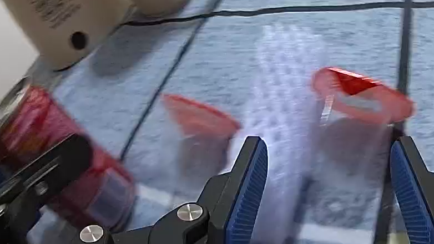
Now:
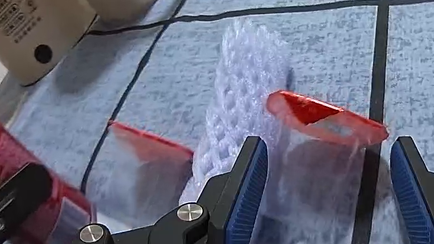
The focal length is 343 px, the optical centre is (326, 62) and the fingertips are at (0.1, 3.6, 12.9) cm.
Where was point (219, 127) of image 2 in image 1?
[255, 114]
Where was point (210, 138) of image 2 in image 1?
[247, 123]
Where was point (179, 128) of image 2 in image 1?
[222, 108]
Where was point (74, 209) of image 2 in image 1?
[115, 180]
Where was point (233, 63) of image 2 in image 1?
[271, 54]
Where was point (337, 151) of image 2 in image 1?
[366, 128]
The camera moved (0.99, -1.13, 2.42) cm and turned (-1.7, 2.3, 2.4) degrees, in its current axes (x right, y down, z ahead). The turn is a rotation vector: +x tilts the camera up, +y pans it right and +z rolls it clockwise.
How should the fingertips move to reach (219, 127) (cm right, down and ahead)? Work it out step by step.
In image 1: (255, 114)
Lens distortion: too large to triangulate
Depth ≈ 12.7 cm
Right of the camera ≈ -4.2 cm
Down from the camera ≈ 2.6 cm
From the fingertips = (right, down, depth) - fingertips = (-4.2, 2.6, 12.7) - (0.1, 3.6, 12.9) = (-4.3, -1.0, -0.2) cm
Would the fingertips close on that exact spot? maybe
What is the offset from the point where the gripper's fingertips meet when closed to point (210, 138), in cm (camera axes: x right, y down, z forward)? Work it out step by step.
In image 1: (247, 123)
Lens distortion: too large to triangulate
Depth ≈ 12.5 cm
Right of the camera ≈ -4.5 cm
Down from the camera ≈ 3.0 cm
From the fingertips = (right, down, depth) - fingertips = (-4.5, 3.0, 12.5) - (0.1, 3.6, 12.9) = (-4.6, -0.6, -0.4) cm
Would the fingertips close on that exact spot? maybe
